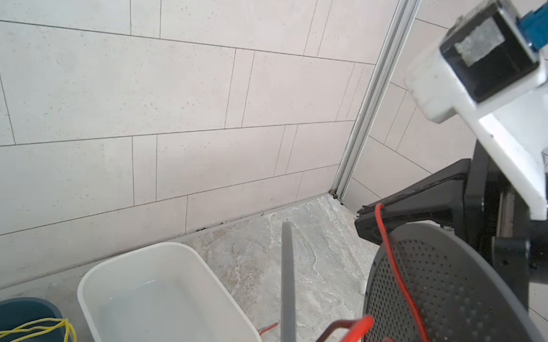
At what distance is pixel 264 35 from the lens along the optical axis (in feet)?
1.790

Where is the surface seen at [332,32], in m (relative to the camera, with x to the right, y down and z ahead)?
(0.115, -0.249, 0.635)

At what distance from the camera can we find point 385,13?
70.1cm

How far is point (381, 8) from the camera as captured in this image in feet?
2.248

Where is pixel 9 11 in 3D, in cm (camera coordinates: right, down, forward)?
(-27.0, -15.2, 34.8)

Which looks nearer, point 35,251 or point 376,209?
point 376,209

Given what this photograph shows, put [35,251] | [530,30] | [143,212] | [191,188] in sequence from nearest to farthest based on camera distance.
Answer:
[530,30] < [35,251] < [143,212] < [191,188]

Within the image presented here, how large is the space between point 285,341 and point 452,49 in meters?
0.124

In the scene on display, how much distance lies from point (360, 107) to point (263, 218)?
367mm

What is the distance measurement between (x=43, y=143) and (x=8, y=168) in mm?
48

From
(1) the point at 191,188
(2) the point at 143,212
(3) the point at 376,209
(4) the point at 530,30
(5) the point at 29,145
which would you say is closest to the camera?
(4) the point at 530,30

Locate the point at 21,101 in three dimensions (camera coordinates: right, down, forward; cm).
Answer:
(-29.4, -7.4, 38.7)

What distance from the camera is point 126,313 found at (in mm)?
444

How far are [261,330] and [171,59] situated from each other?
0.401 metres

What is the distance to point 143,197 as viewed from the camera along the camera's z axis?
0.546m

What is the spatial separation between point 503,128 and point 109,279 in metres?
0.481

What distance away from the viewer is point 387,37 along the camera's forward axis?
29.06 inches

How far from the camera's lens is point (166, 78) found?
0.478m

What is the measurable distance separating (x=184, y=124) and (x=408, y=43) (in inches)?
21.06

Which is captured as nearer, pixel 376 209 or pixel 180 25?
pixel 376 209

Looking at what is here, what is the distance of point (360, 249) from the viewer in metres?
0.691

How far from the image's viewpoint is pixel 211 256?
0.580 metres

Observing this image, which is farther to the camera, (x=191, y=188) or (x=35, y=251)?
(x=191, y=188)
